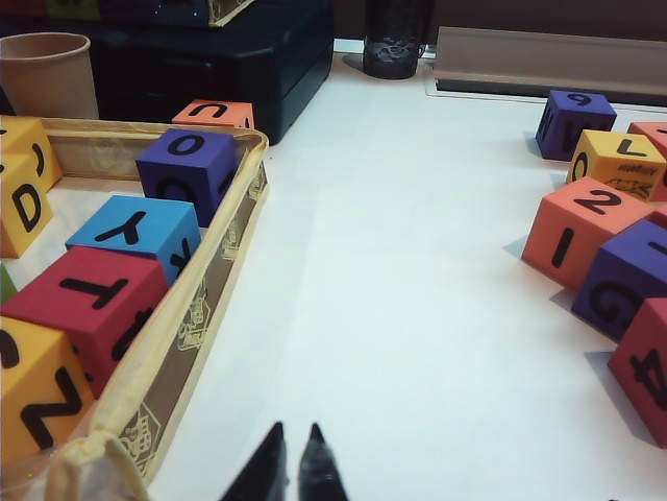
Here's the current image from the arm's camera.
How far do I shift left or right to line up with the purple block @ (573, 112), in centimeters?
Maybe 21.4 centimeters right.
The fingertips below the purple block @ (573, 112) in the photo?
Yes.
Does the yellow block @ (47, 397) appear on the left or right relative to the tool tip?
Left, that's it.
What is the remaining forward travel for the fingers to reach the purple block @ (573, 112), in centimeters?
37.3 centimeters in the pointing direction.
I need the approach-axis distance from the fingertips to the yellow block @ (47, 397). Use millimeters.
78 millimeters forward.
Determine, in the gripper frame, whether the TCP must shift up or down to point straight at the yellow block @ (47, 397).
Go down.
